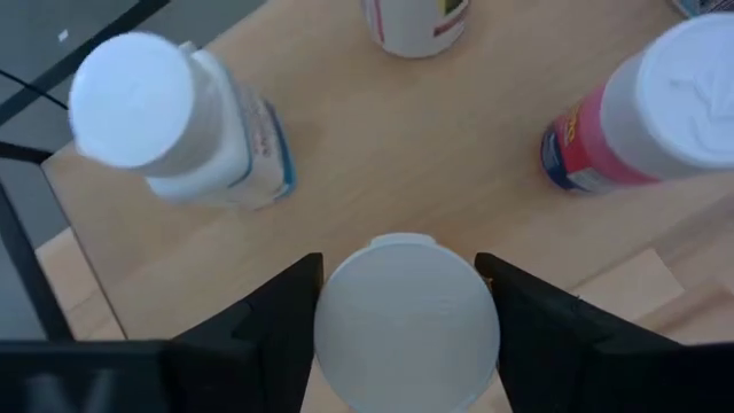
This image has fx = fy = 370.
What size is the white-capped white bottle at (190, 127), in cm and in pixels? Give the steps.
Real size ≈ 8.8 cm
Edges: (79, 68), (294, 183)
Size in the image = √((294 - 79)² + (183 - 68)²) = 244 px
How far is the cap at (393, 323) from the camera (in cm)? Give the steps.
Real size ≈ 4.2 cm
Edges: (315, 323), (498, 323)
Size in the image = 498 - 315 = 183 px
Distance from the camera = focal length · real size / size in the image = 370 · 4.2 / 183 = 8.5 cm
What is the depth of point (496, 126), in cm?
16.9
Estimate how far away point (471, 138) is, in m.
0.17
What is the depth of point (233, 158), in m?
0.12
